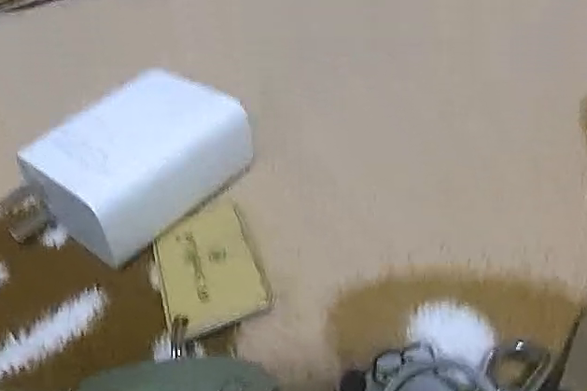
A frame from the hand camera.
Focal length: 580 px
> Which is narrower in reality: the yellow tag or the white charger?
yellow tag
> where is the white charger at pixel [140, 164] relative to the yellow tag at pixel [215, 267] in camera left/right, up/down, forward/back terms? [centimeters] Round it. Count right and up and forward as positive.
[-2, 3, 0]
